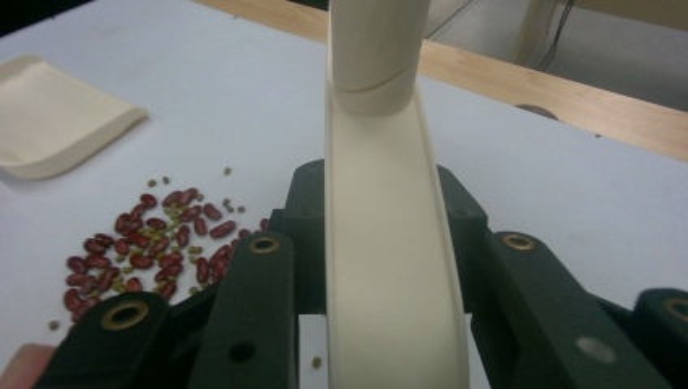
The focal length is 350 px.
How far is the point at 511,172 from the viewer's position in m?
0.25

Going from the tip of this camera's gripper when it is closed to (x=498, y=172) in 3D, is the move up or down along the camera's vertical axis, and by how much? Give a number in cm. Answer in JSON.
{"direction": "up", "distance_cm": 2.2}

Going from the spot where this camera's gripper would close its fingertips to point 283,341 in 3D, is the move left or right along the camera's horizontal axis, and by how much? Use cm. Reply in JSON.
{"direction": "left", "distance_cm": 1.8}

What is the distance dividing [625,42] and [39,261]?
1.75 meters

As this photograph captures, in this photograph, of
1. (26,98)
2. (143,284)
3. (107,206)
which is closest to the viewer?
(143,284)

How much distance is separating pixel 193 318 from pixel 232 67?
33.5 centimetres

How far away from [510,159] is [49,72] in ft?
1.45

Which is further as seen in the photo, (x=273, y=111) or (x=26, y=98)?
(x=26, y=98)

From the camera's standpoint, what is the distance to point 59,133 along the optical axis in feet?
0.97

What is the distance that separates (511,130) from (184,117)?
0.898 ft

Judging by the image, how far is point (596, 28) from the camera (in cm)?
132.3

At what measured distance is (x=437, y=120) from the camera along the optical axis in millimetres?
290

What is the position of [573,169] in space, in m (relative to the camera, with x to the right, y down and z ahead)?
(0.165, -0.018, 0.252)

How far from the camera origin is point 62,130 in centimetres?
29.8

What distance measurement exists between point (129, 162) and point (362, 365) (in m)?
0.28

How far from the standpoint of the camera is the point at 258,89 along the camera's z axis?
0.33m

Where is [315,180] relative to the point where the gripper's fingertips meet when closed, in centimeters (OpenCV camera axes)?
(-1.6, -1.0, -1.7)

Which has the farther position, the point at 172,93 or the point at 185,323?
the point at 172,93

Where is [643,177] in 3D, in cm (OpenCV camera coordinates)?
(21.0, -1.2, 24.5)

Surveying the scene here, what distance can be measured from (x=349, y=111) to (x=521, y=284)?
5.7 cm

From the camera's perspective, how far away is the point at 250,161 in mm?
267

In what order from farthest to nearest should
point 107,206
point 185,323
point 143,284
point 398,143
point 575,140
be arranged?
point 575,140 > point 107,206 > point 143,284 > point 398,143 > point 185,323

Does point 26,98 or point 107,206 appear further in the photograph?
point 26,98

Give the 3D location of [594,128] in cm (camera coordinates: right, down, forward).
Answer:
(21.7, -5.7, 30.3)

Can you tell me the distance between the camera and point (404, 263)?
0.232ft

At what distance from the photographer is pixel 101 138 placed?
0.903 feet

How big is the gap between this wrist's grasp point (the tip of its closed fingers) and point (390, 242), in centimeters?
3.9
